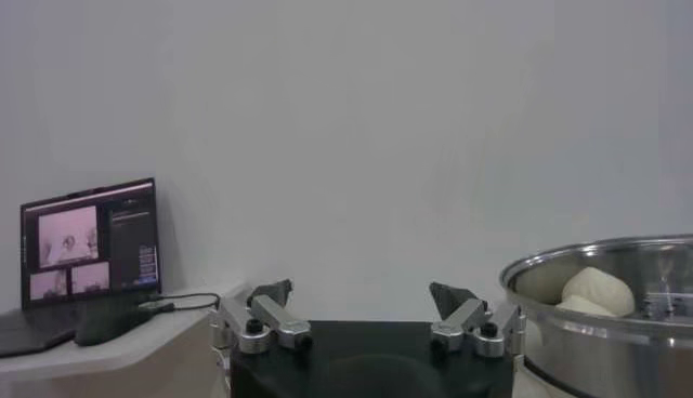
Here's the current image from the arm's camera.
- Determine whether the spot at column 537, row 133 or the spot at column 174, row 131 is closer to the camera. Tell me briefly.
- Looks like the spot at column 537, row 133.
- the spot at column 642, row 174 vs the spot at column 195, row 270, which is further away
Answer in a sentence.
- The spot at column 195, row 270 lies farther out.
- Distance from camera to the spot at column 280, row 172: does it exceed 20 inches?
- Yes
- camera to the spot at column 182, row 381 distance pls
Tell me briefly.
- Approximately 31.5 inches.
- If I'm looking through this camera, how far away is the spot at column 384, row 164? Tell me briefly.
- About 28.4 inches.
